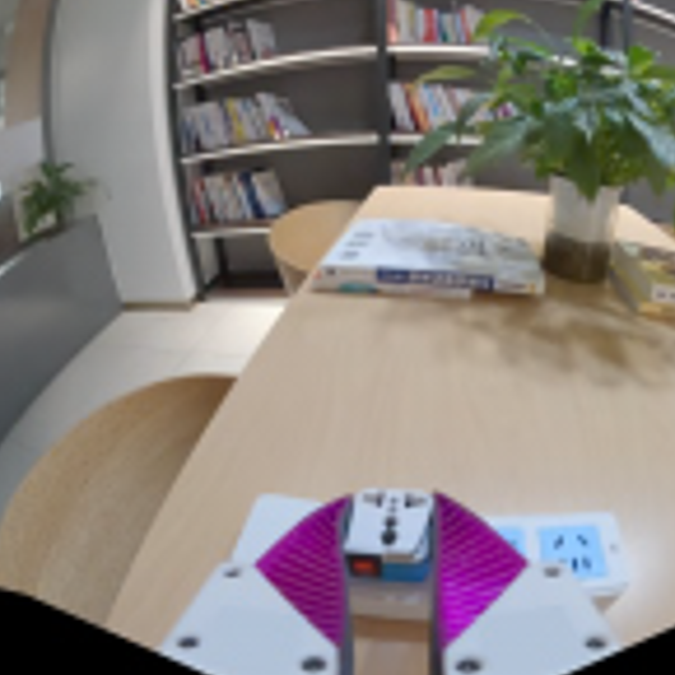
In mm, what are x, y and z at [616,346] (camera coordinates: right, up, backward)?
(272, -8, -332)

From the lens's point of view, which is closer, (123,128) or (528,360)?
(528,360)

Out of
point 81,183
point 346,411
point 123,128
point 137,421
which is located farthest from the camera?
point 81,183

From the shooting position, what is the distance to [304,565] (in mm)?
101

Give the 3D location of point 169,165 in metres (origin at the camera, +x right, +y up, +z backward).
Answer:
(-0.882, 0.873, -1.829)

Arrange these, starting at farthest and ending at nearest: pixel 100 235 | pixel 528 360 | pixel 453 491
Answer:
pixel 100 235
pixel 528 360
pixel 453 491

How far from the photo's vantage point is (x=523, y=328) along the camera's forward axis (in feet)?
1.240

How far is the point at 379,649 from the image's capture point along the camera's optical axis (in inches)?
5.98

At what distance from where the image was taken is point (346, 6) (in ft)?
4.844

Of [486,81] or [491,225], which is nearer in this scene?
[491,225]

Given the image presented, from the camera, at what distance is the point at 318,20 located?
154.5 cm

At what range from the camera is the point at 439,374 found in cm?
33.1

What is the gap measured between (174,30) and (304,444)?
2.169 metres

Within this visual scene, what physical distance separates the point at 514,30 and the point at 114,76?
2.009 metres

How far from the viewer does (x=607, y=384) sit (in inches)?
11.45

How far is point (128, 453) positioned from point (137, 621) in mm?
227

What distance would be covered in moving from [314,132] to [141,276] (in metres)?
1.253

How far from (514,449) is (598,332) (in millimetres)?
196

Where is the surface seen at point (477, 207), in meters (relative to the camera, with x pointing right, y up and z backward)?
(0.281, 0.271, -0.774)

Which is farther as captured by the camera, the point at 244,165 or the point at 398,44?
the point at 244,165

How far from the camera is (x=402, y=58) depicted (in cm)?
151.6

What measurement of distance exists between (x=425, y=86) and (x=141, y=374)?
179.8 cm

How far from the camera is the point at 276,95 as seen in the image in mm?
1810
